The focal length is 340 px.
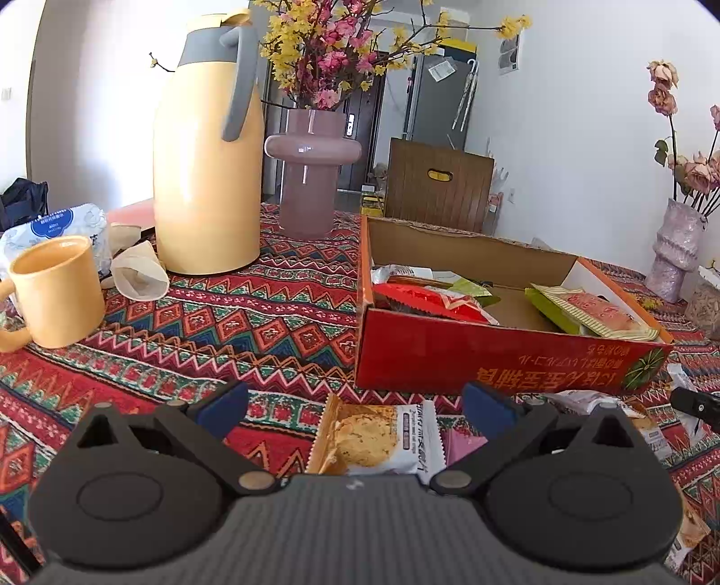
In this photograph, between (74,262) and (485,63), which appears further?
(485,63)

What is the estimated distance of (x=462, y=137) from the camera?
2739 mm

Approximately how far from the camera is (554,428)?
7.8 cm

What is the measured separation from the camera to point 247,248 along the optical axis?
15.36 inches

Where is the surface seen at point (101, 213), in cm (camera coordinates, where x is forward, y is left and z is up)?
(29.9, 29.7, 10.1)

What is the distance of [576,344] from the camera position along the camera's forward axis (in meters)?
0.215

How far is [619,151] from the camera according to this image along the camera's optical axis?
86.4 cm

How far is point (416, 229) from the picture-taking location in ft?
1.348

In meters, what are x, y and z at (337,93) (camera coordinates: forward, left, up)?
(0.391, 0.025, 0.277)

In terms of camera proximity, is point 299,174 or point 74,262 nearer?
point 74,262

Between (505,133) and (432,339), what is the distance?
2.253 meters

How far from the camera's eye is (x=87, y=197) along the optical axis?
2522mm

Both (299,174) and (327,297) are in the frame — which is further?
(299,174)

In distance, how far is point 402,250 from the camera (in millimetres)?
425

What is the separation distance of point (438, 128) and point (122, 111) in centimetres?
294.1

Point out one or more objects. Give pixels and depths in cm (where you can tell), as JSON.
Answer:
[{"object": "biscuit packet", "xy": [376, 439], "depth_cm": 17.4}, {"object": "yellow mug", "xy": [56, 293]}, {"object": "pink packet", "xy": [461, 448]}, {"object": "patterned tablecloth", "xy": [234, 324], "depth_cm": 28.9}]

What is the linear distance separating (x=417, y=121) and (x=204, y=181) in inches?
115.21

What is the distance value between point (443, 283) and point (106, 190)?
351.6 cm
